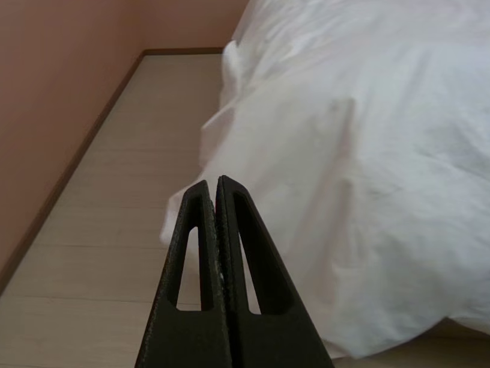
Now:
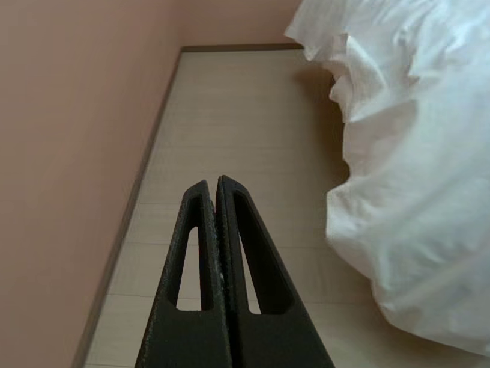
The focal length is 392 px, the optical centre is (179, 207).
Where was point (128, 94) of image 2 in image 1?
[43, 99]
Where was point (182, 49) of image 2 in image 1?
[144, 52]
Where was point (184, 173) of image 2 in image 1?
[110, 176]
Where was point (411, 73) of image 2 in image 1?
[250, 82]
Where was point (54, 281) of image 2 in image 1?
out of view
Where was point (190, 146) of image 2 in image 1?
[124, 149]
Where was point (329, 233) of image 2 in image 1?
[165, 237]
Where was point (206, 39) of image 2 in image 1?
[167, 42]
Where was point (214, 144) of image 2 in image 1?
[148, 147]
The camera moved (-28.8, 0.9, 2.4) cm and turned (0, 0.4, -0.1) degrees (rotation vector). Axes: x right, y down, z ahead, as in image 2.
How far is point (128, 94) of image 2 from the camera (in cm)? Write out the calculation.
In image 1: (43, 99)
Lens distortion: small
Corrected for the turn = (43, 99) rotated by (0, -0.4, 0.1) degrees = (40, 98)
Parallax in x = 40 − 128 = -88 px
Pixels from centre = 40 − 179 = -139 px
Depth = (focal length × move right − pixels from centre × move ahead) / parallax = (392 × (-28.8) − (-139) × 2.4) / (-88) = (-11289.6 − (-333.6)) / (-88) = -10956 / (-88) = 124.5 cm
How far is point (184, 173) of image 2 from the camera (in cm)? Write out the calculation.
In image 1: (110, 176)
Lens distortion: small
Corrected for the turn = (110, 176) rotated by (0, -0.4, 0.1) degrees = (107, 176)
Parallax in x = 107 − 184 = -77 px
Pixels from centre = 107 − 179 = -72 px
Depth = (focal length × move right − pixels from centre × move ahead) / parallax = (392 × (-28.8) − (-72) × 2.4) / (-77) = (-11289.6 − (-172.8)) / (-77) = -11116.8 / (-77) = 144.4 cm
